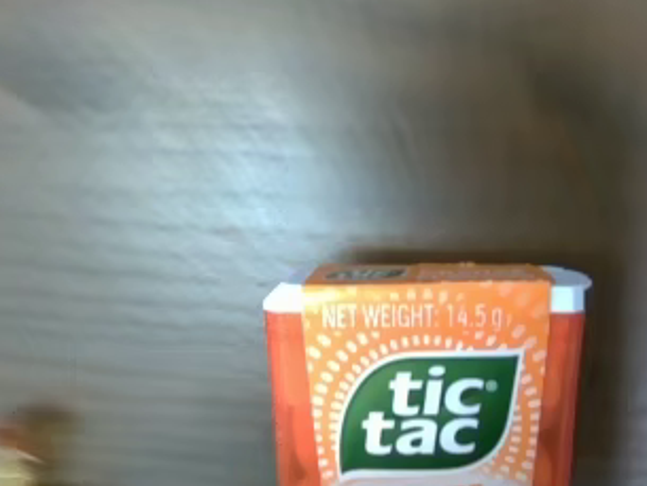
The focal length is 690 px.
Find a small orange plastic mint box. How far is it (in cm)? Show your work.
Location: (421, 351)
Edge pixels: (281, 481), (567, 481)
Apparent span = 567 - 281 = 286 px
Real span ≈ 3.5 cm
Depth = focal length × real span / apparent span = 690 × 3.5 / 286 = 8.4 cm
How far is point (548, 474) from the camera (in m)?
0.082
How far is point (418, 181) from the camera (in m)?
0.098
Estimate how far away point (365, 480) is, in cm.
8.2
